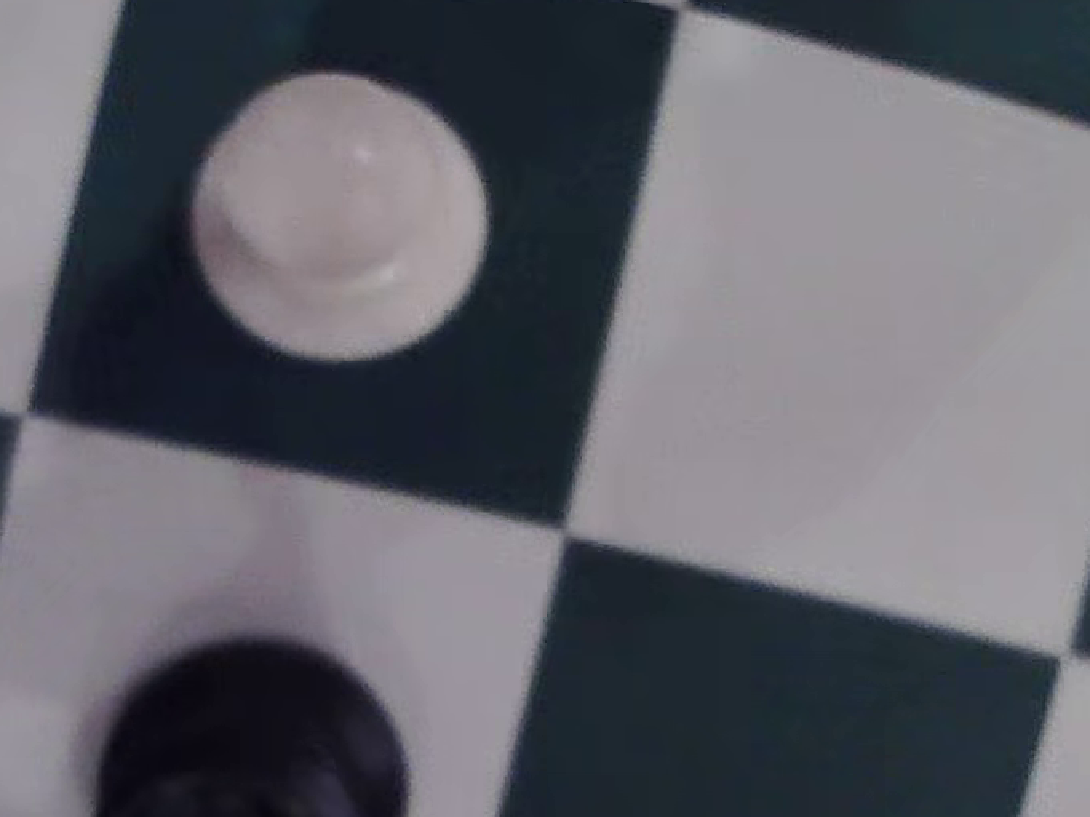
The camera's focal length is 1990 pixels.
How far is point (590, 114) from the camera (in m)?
0.127
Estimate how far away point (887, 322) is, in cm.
12.8
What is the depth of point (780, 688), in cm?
13.3
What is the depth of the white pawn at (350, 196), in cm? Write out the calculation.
Physical span: about 1.8 cm
Endpoints: (276, 345), (402, 93)
Span in pixels = sqrt((402 - 276)^2 + (345 - 93)^2) = 282 px
Distance from the camera = focal length * physical span / span in pixels = 1990 * 1.8 / 282 = 12.7 cm
